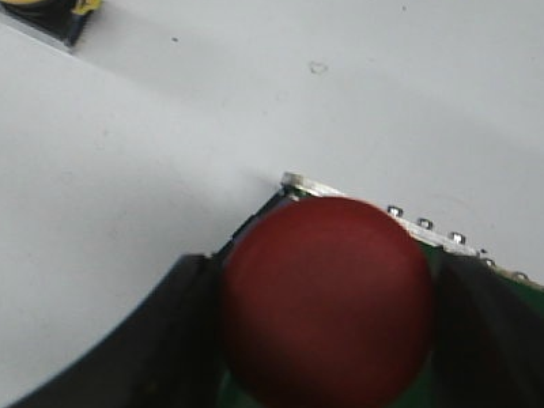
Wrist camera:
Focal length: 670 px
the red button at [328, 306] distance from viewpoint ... 112 millimeters
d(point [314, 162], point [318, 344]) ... 217 millimeters
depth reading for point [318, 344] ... 111 millimeters
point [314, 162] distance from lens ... 323 millimeters
